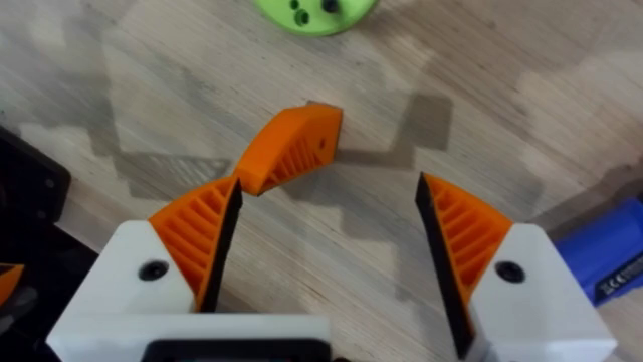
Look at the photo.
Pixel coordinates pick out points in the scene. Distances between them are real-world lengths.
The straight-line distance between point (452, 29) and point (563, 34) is 6 cm.
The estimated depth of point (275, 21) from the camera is 23 cm.
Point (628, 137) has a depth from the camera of 23 cm.
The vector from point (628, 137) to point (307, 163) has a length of 20 cm.
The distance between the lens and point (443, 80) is 24 cm.
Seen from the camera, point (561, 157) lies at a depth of 25 cm.
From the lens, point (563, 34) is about 22 cm away.
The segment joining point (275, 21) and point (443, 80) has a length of 12 cm.
